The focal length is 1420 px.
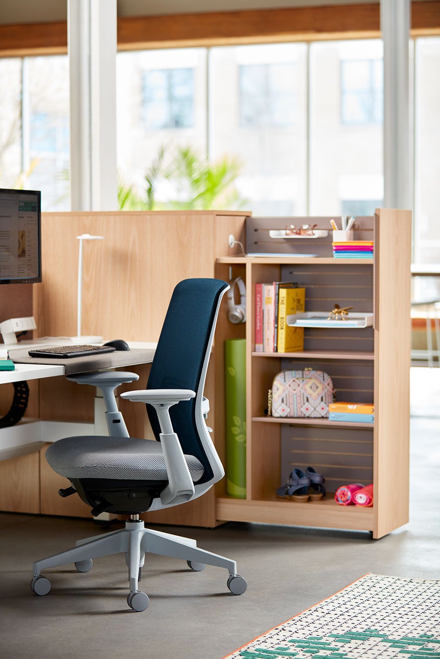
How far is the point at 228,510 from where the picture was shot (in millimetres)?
5945

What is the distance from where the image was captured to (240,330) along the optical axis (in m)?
6.28

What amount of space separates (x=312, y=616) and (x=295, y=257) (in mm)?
1854

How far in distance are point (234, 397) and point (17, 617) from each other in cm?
183

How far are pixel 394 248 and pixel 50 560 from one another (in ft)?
6.66

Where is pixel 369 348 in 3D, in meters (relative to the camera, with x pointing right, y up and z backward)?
(0.64, -0.08, -6.12)

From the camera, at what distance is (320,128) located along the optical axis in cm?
1494

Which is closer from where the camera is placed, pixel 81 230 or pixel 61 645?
pixel 61 645

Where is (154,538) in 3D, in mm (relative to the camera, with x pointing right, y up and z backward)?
(-219, -697, -4723)

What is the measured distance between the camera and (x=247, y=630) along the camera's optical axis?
419cm

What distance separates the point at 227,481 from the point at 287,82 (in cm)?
954

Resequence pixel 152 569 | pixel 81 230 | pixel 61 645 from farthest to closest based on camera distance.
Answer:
pixel 81 230, pixel 152 569, pixel 61 645

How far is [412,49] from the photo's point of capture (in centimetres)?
1393

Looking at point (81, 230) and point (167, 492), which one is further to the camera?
point (81, 230)

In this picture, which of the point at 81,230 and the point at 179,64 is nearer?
the point at 81,230

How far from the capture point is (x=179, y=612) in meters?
4.46

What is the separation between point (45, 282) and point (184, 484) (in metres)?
2.27

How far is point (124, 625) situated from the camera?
4.30 meters

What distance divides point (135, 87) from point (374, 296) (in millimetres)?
10621

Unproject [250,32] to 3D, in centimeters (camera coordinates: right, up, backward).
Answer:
(30, 295, -1409)

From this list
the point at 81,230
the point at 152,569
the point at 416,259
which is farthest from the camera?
the point at 416,259

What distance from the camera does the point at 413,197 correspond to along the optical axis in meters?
14.0

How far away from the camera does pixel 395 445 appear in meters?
5.91
